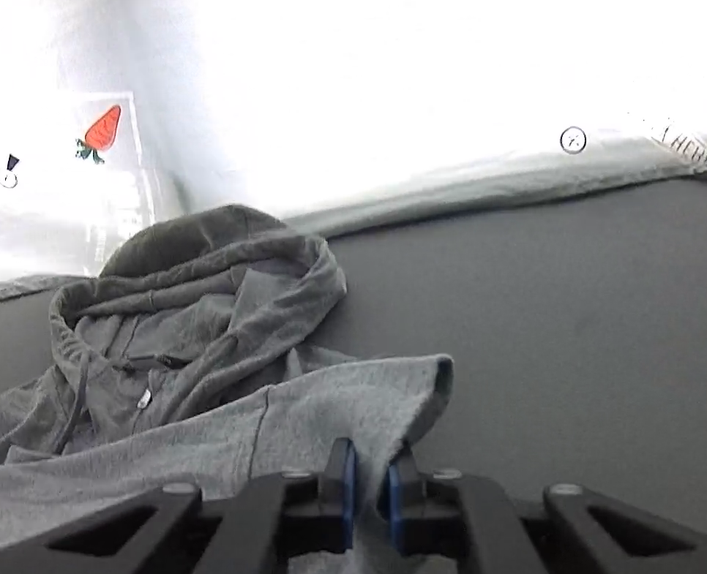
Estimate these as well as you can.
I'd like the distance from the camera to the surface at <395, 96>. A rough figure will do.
18 inches
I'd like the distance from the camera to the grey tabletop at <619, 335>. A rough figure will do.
14 inches
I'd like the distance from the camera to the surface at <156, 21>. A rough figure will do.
16 inches
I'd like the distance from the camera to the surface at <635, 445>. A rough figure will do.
11 inches
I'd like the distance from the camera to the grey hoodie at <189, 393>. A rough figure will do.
13 inches
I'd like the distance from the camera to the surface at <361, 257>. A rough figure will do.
19 inches
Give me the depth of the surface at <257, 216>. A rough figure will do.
20 inches
